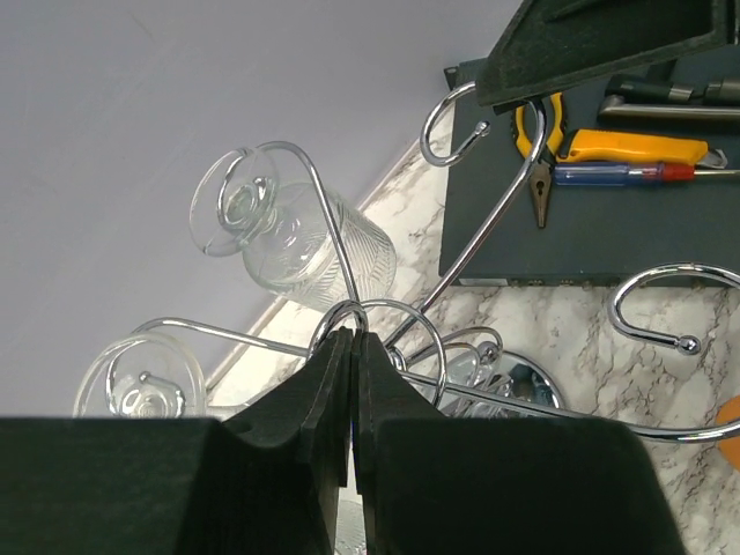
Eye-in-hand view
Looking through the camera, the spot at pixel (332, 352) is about 123 millimeters away.
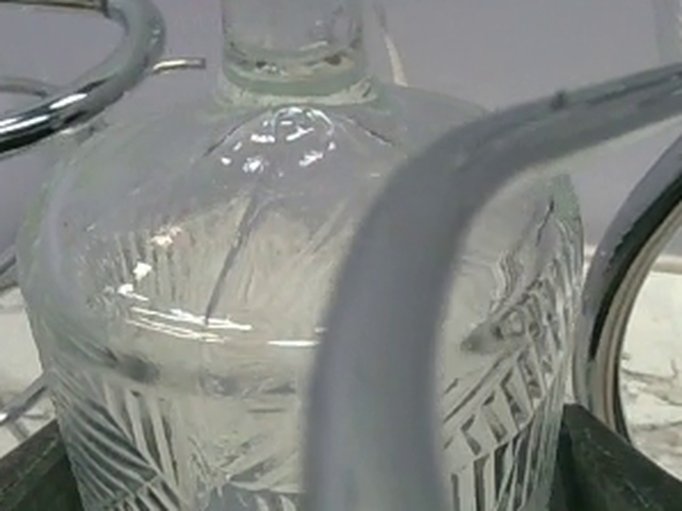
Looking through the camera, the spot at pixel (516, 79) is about 516 millimeters away.
